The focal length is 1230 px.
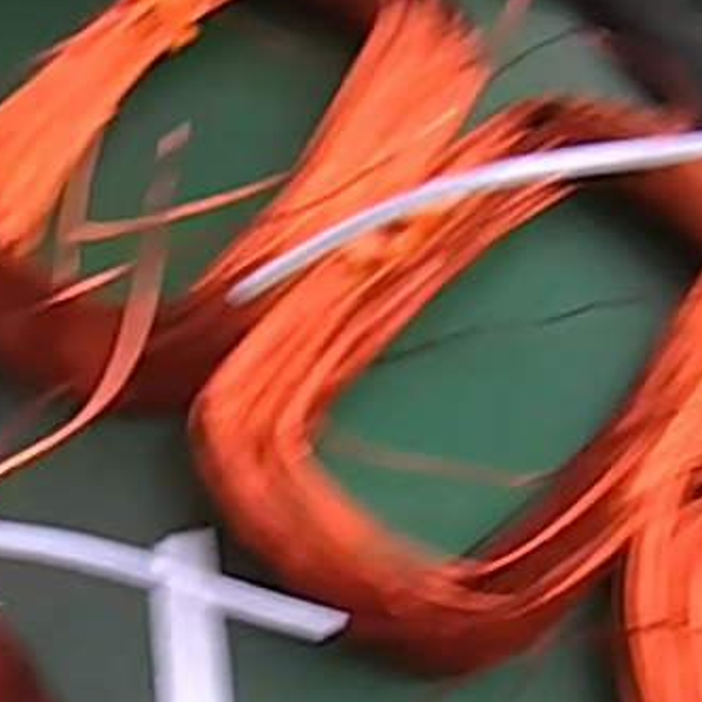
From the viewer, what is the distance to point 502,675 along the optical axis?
1.016ft

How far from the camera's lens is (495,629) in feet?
1.027

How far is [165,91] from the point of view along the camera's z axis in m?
0.413

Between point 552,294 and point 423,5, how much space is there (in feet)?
0.350

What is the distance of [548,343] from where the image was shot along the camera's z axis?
353mm

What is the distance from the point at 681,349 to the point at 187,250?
0.146 m

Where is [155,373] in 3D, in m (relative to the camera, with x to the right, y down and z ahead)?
(-0.055, 0.006, 0.360)

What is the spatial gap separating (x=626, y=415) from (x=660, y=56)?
0.425 feet

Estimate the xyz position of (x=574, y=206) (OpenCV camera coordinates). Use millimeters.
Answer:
(70, -45, 376)

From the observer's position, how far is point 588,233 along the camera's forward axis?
37.0 cm

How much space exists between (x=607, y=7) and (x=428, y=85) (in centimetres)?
7.1

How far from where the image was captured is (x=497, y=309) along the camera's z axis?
0.361 metres

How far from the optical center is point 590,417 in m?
0.338

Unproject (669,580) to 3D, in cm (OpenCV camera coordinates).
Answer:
(8.0, 5.8, 30.2)

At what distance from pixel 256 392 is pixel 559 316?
0.091m

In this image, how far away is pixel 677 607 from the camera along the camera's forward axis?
29.9 centimetres

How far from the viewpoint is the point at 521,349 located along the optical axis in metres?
0.353
